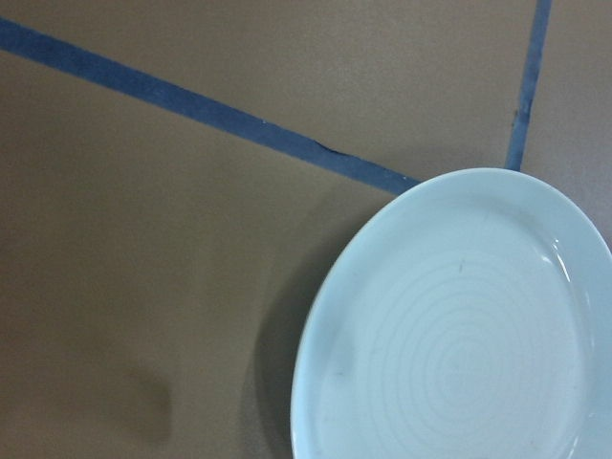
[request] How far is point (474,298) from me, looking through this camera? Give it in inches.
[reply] approximately 8 inches
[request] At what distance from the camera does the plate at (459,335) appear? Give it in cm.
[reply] approximately 20 centimetres
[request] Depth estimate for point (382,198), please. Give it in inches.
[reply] approximately 7 inches
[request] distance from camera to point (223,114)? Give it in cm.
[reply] approximately 16 centimetres
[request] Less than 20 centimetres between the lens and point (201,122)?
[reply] yes
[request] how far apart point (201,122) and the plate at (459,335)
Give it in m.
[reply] approximately 0.14 metres
